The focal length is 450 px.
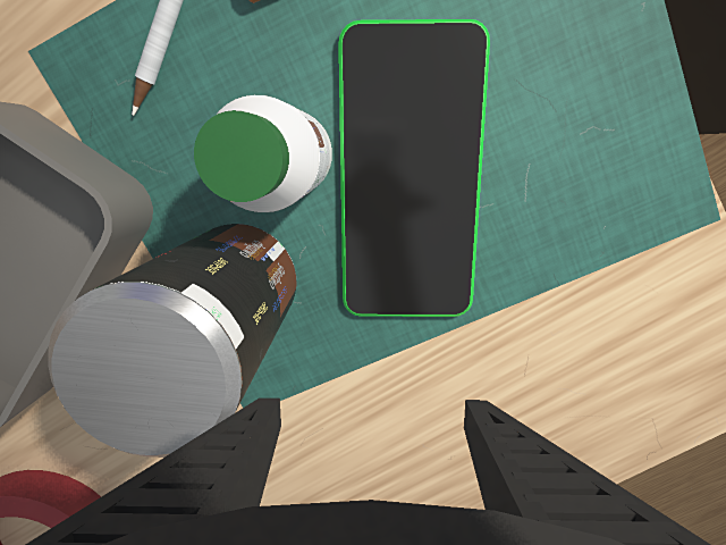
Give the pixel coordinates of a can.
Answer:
(172, 340)

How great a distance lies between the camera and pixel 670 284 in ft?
0.859

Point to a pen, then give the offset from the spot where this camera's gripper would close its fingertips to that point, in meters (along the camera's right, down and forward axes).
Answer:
(155,48), offset (-0.106, -0.144, 0.127)

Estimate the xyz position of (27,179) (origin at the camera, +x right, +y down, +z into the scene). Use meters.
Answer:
(-0.188, -0.052, 0.250)

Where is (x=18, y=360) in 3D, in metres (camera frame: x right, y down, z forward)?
(-0.216, 0.055, 0.281)

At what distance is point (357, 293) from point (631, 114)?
0.574 ft

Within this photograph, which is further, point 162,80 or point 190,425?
point 162,80

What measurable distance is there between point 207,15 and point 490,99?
153mm

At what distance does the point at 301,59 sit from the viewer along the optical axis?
9.18 inches

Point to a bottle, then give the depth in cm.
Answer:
(262,153), 15.0 cm

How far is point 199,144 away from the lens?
0.492ft

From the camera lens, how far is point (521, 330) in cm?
27.2

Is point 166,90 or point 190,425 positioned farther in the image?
point 166,90

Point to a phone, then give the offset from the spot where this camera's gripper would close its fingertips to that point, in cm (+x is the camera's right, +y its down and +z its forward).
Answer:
(411, 164), offset (2.4, -8.9, 14.0)

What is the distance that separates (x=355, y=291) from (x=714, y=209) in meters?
0.205

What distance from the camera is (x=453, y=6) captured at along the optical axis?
22.5cm

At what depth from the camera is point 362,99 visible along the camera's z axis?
0.755 ft

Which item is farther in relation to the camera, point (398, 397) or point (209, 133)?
point (398, 397)

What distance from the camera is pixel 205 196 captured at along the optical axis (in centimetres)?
25.4

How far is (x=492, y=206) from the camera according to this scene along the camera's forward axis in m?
0.251

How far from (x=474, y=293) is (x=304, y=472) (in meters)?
0.167
